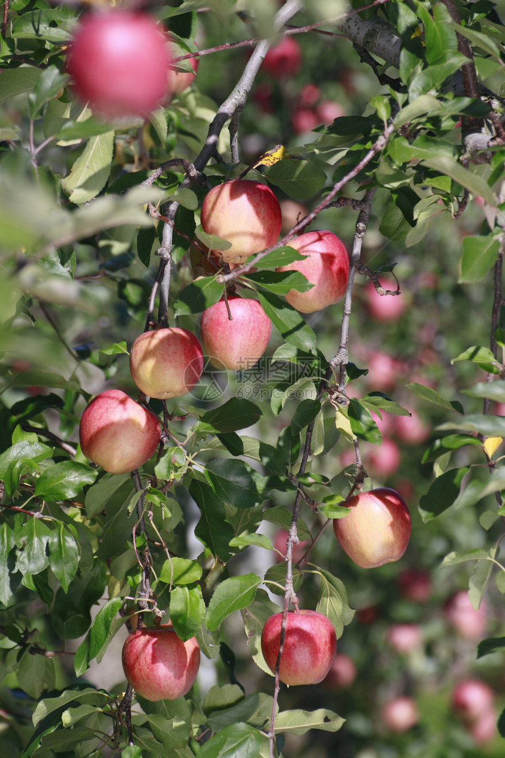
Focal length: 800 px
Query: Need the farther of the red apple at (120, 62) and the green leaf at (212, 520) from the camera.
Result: the green leaf
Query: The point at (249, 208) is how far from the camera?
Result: 28.9 inches
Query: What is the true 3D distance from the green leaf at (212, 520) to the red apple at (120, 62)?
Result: 15.6 inches
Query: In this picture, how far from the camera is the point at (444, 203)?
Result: 29.7 inches
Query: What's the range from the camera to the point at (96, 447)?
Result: 30.5 inches
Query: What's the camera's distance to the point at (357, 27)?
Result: 31.9 inches
